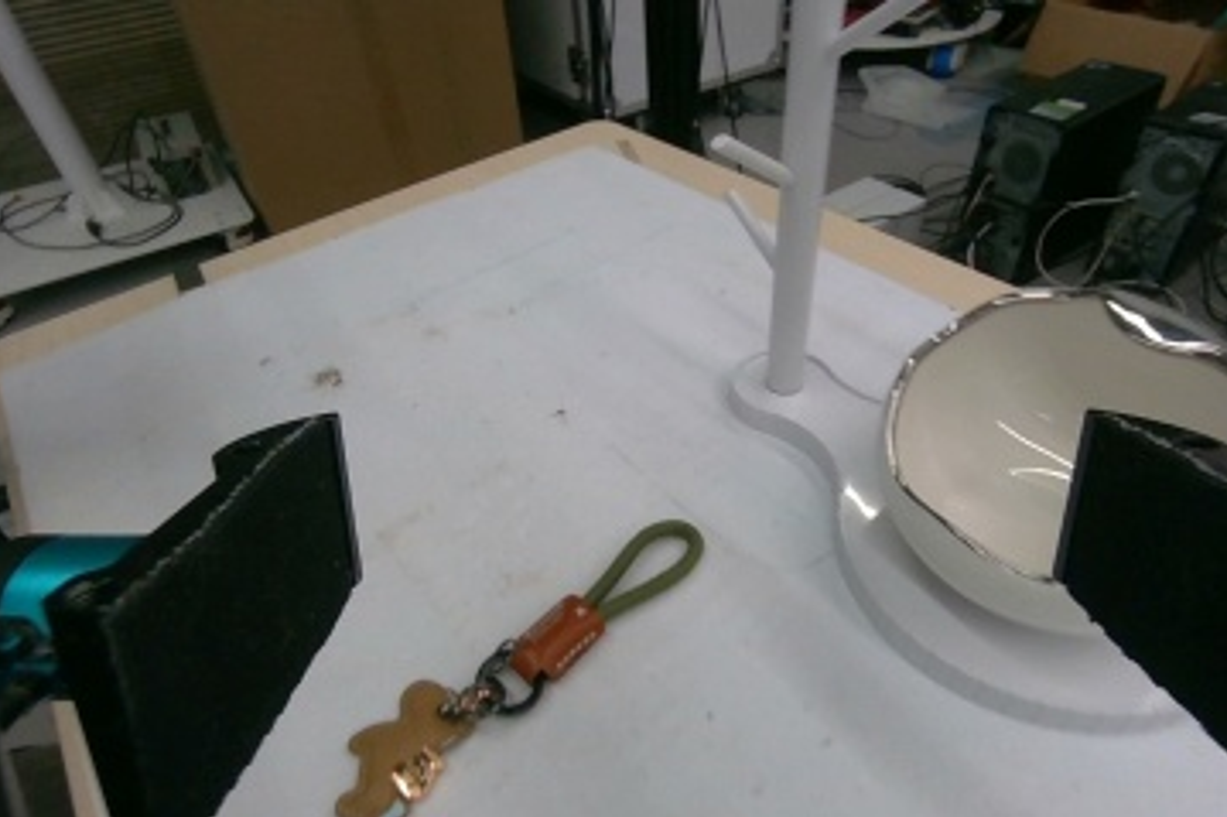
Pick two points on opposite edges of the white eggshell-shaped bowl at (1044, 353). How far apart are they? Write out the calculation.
True span ≈ 12.5 cm
Edge pixels: (921, 559), (1204, 333)
Span in the image = √((1204 - 921)² + (559 - 333)²) = 362 px
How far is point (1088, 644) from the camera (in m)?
0.275
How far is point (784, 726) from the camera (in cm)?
27.7
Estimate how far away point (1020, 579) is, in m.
0.243
